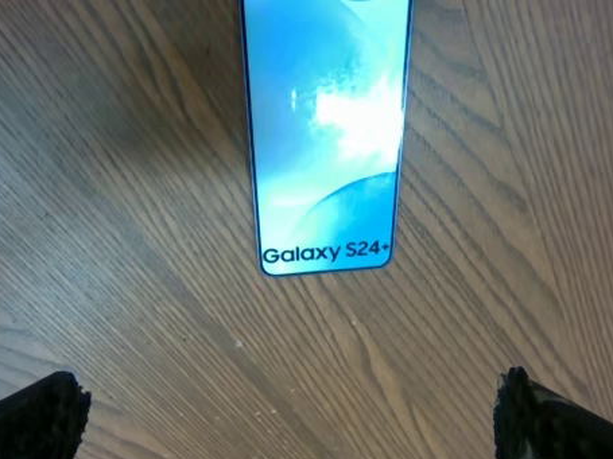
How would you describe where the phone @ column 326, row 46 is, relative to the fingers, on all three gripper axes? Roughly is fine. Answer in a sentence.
Measured from the fingertips in the gripper frame, the phone lies 0.01m to the right, 0.07m up and 0.14m forward.
